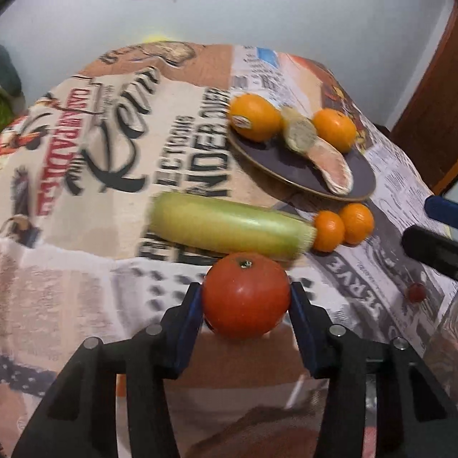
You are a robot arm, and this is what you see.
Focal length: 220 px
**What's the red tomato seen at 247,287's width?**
4.4 centimetres

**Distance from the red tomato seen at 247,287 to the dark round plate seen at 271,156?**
17.9 centimetres

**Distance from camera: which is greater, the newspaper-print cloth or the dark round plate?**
the dark round plate

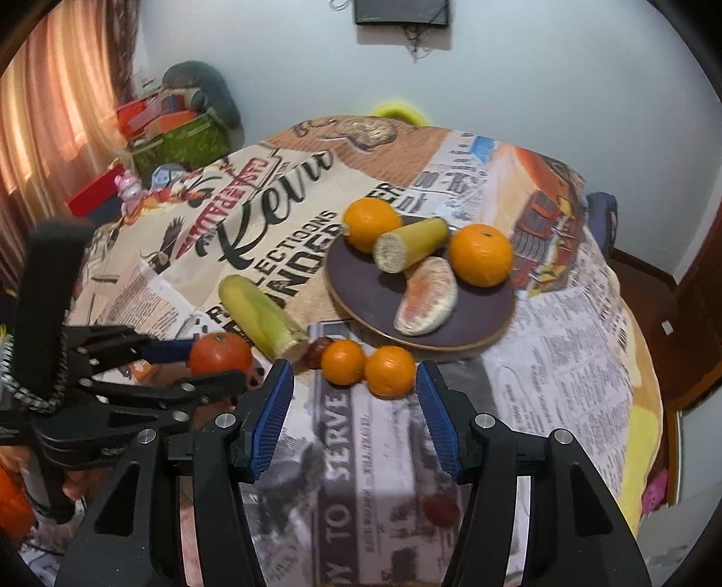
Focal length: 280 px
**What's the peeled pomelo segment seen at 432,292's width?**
4.4 centimetres

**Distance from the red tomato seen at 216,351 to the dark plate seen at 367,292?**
14.2 centimetres

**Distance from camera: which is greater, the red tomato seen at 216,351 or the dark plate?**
the dark plate

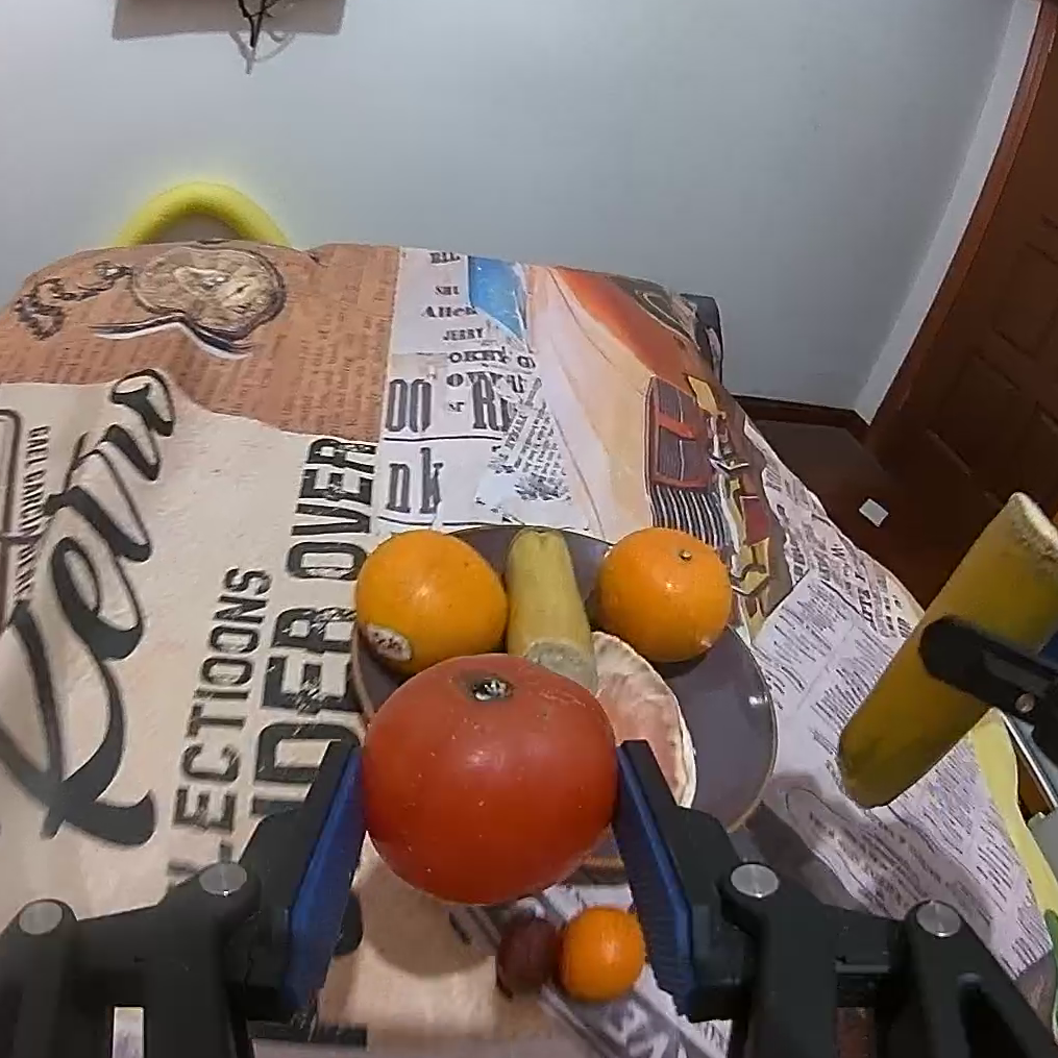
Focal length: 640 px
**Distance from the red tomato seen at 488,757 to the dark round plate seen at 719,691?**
22.9 centimetres

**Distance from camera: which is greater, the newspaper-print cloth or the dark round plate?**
the dark round plate

